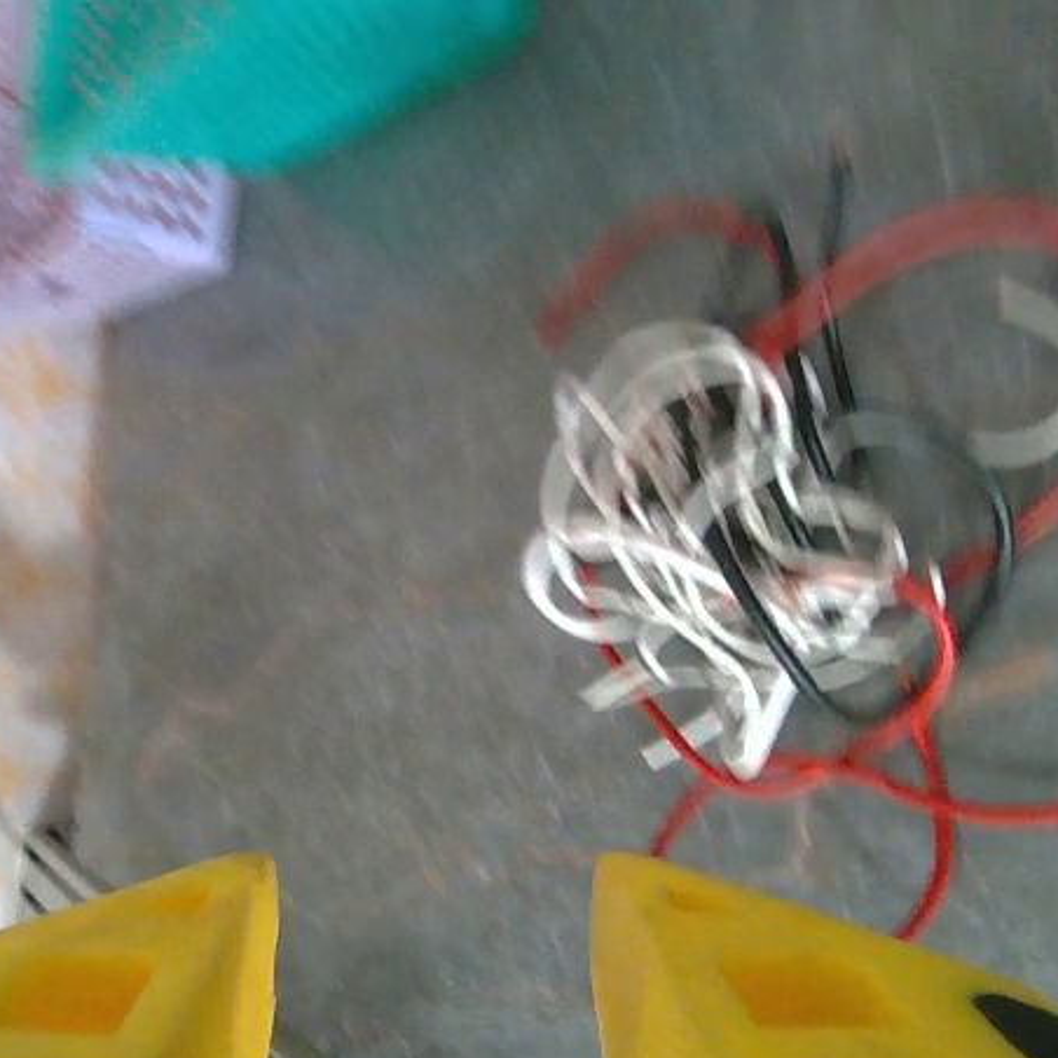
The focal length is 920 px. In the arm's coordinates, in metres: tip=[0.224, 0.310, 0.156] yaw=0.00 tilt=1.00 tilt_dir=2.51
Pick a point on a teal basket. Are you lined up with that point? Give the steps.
Teal basket: pixel (244, 83)
Spot straight below the gripper: (1018, 754)
Error right in the image ~ -0.206 m
Error up in the image ~ 0.215 m
Image right, in the arm's axes = (cos(yaw), sin(yaw)) = (cos(0.00), sin(0.00)) = (1.000, 0.000)
Image up, in the arm's axes = (-sin(yaw), cos(yaw)) = (0.000, 1.000)
Move = error right * image right + error up * image up = -0.206 * (1.000, 0.000) + 0.215 * (0.000, 1.000) = (-0.206, 0.215) m
Target = tip + move = (0.224, 0.310) + (-0.206, 0.215) = (0.018, 0.525) m
Distance to move = sqrt((-0.206)**2 + 0.215**2) = 0.298 m
Lined up (within 0.02 m)? 0.298 >= 0.02, so no
